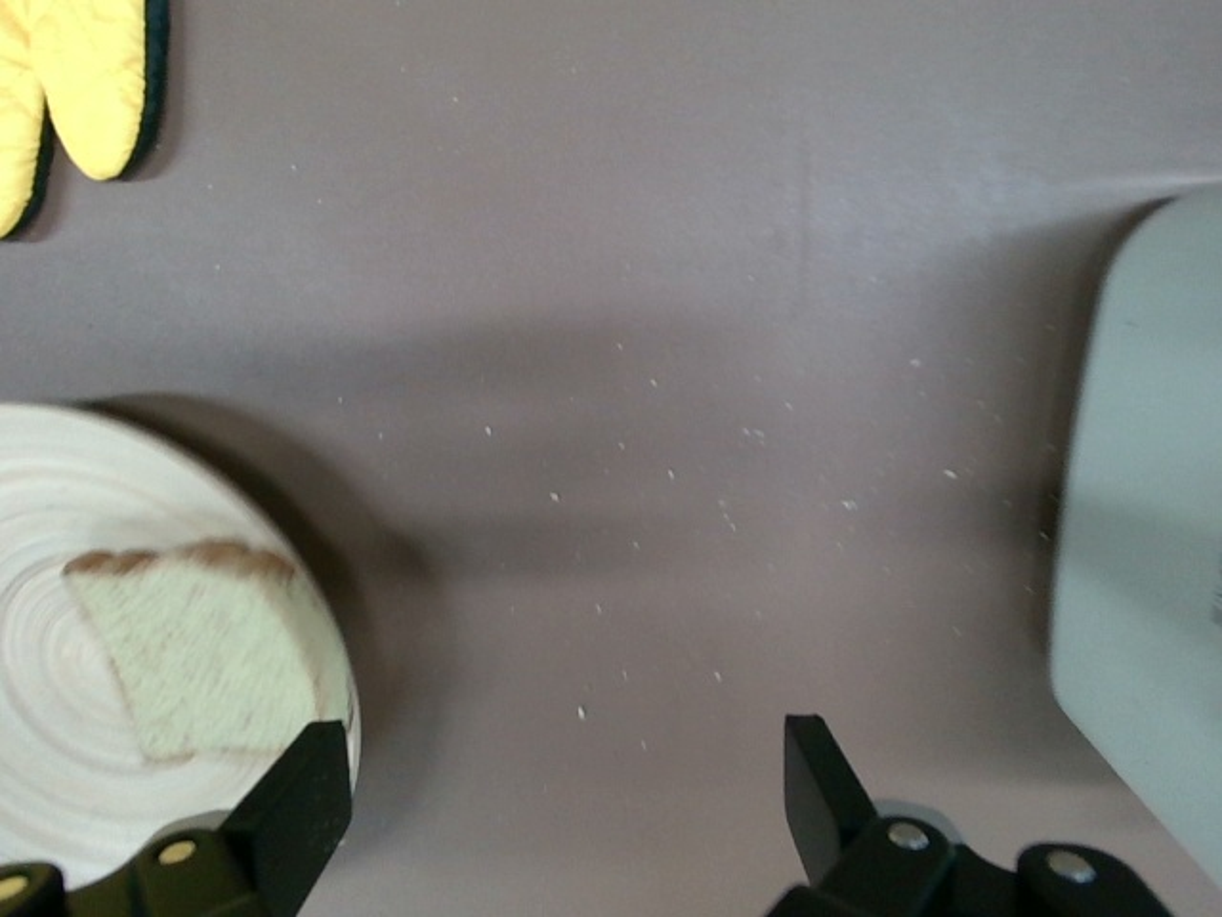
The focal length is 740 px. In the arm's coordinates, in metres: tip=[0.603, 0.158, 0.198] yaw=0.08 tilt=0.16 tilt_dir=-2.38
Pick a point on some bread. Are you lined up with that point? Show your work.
Bread: pixel (218, 635)
Spot straight below the gripper: (639, 496)
Offset right in the image ≈ -0.195 m
Offset up in the image ≈ -0.058 m
Image right, in the arm's axes = (cos(yaw), sin(yaw)) = (cos(0.08), sin(0.08)) = (0.997, 0.080)
Image up, in the arm's axes = (-sin(yaw), cos(yaw)) = (-0.080, 0.997)
Move = offset right × image right + offset up × image up = -0.195 × (0.997, 0.080) + (-0.058) × (-0.080, 0.997) = (-0.190, -0.073) m
Goal = tip + move = (0.603, 0.158) + (-0.190, -0.073) = (0.413, 0.085) m
Distance to move = √((-0.190)² + (-0.073)²) = 0.204 m
Lined up (within 0.02 m)? 0.204 ≥ 0.02, so no
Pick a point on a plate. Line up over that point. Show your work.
Plate: pixel (90, 482)
Spot straight below the gripper: (639, 496)
Offset right in the image ≈ -0.260 m
Offset up in the image ≈ 0.013 m
Image right, in the arm's axes = (cos(yaw), sin(yaw)) = (cos(0.08), sin(0.08)) = (0.997, 0.080)
Image up, in the arm's axes = (-sin(yaw), cos(yaw)) = (-0.080, 0.997)
Move = offset right × image right + offset up × image up = -0.260 × (0.997, 0.080) + 0.013 × (-0.080, 0.997) = (-0.260, -0.008) m
Goal = tip + move = (0.603, 0.158) + (-0.260, -0.008) = (0.343, 0.150) m
Distance to move = √((-0.260)² + (-0.008)²) = 0.260 m
Lined up before moving (within 0.02 m)? 0.260 ≥ 0.02, so no
